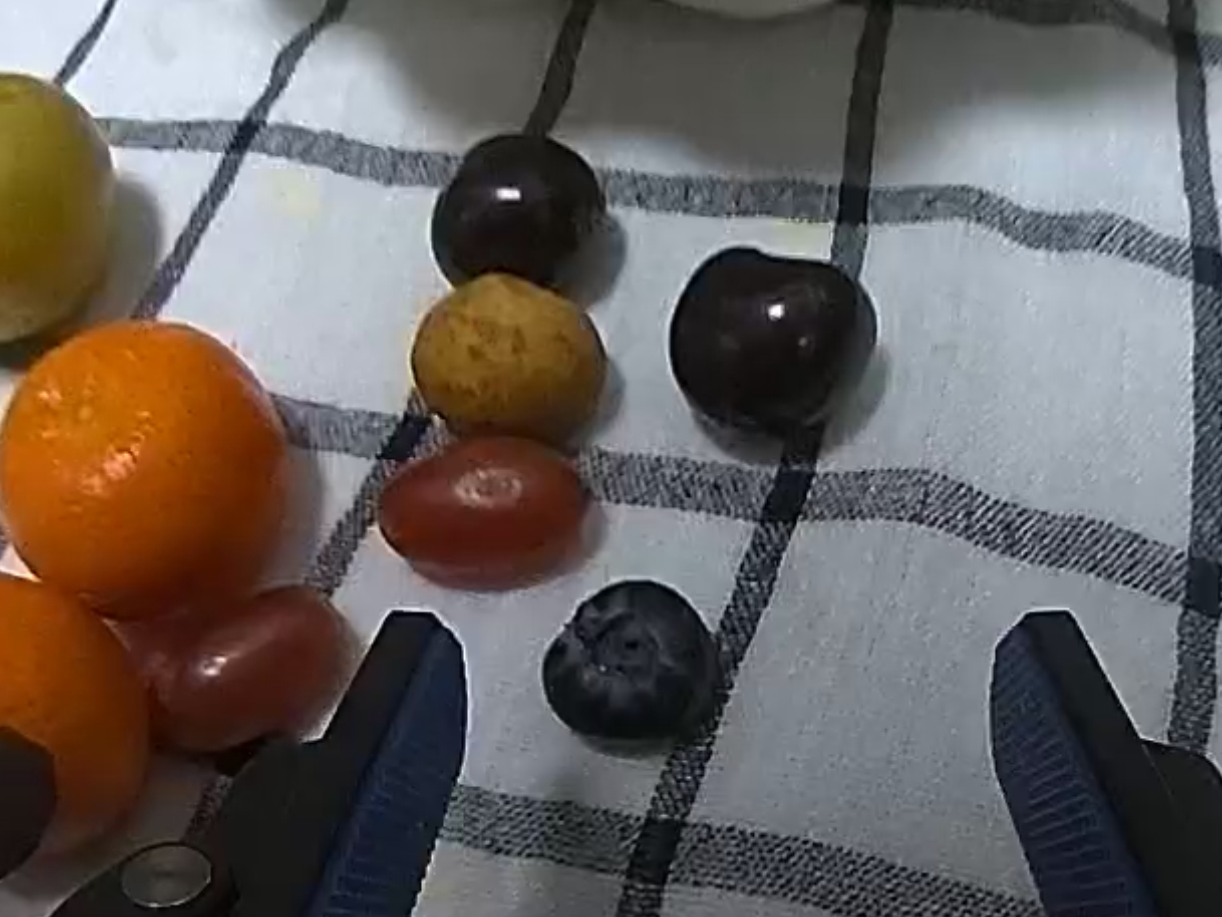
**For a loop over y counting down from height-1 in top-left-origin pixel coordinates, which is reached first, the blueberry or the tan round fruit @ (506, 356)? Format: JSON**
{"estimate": "the blueberry"}

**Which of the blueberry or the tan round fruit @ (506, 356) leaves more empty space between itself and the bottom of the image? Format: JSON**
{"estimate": "the tan round fruit"}

